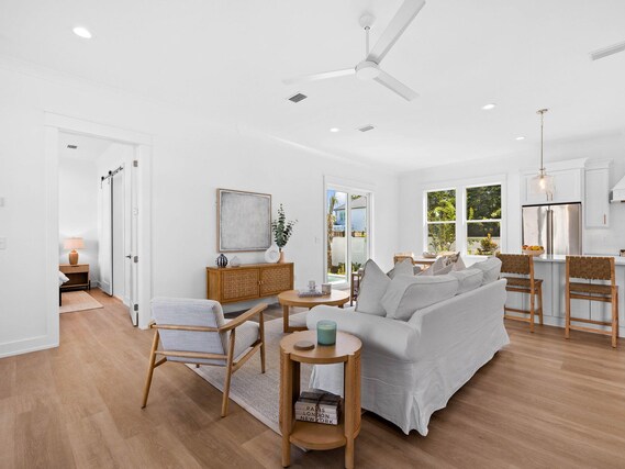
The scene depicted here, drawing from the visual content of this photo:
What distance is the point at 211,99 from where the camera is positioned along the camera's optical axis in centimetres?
410

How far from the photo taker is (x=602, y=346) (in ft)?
11.0

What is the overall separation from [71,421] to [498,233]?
7125 millimetres

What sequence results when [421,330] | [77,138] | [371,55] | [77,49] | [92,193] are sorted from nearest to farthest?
[421,330] → [371,55] → [77,49] → [77,138] → [92,193]

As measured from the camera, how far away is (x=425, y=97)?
3914 mm

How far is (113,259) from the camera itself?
613 centimetres

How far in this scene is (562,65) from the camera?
10.2 feet

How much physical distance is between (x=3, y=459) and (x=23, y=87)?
3.27 m

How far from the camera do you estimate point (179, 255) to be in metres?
4.38

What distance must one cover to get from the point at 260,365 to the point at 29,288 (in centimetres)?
249

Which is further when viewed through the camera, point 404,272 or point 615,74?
point 615,74

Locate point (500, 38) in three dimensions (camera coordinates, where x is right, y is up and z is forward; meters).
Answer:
(1.58, 1.64, 2.72)

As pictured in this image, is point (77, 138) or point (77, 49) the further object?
point (77, 138)

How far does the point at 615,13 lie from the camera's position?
7.79 ft

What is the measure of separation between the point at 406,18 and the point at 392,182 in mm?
6388

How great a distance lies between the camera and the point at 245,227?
5044mm

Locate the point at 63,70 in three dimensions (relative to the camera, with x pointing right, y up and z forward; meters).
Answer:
(-2.49, 1.64, 3.42)

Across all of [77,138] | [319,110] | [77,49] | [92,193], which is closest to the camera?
[77,49]

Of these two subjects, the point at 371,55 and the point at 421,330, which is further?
the point at 371,55

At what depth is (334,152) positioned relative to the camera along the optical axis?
6417mm

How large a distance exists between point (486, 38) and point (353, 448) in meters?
3.18

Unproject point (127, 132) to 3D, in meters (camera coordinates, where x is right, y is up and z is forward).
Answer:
(-2.15, 1.19, 3.96)

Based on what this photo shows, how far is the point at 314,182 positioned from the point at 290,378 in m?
4.77
